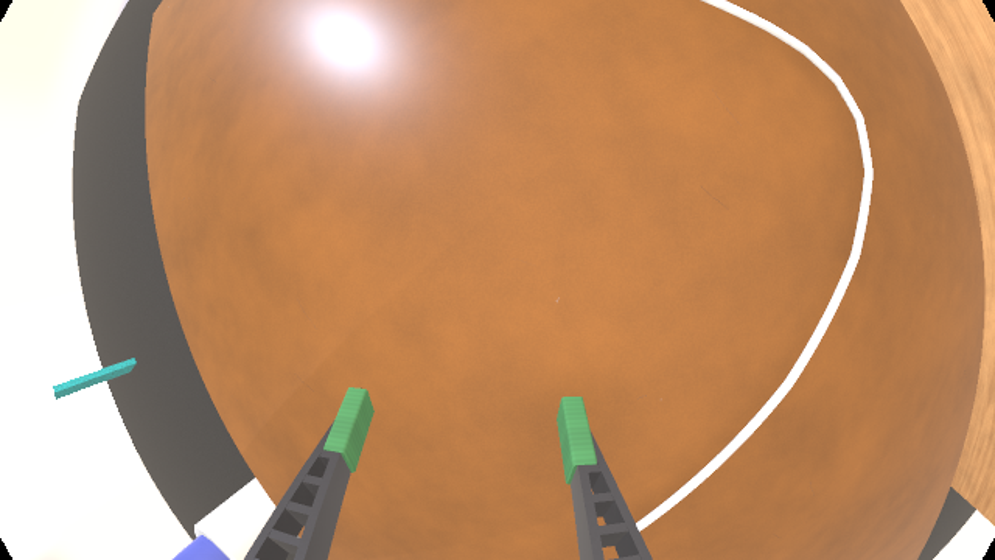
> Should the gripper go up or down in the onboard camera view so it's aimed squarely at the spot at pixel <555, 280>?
up
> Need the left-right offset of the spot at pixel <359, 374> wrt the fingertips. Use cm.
4.8 left
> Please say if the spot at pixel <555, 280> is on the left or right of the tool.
right
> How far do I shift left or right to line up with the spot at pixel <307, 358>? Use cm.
7.7 left
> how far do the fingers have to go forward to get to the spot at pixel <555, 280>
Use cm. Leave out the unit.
2.4
